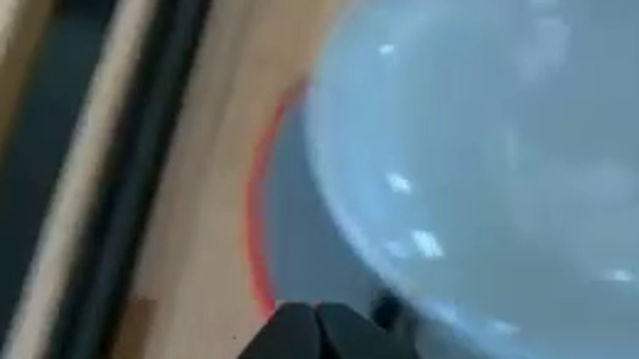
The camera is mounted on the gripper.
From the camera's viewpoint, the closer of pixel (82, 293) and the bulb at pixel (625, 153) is the bulb at pixel (625, 153).
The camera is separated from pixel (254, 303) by 28.7 centimeters.
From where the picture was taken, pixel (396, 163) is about 13.0 centimeters away.
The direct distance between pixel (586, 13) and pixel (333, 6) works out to 20.1 centimeters.
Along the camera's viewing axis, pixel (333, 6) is 32.9 centimeters out.
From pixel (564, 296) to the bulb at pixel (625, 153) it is 2.5 centimeters.
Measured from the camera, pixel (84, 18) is 34.4 centimeters away.
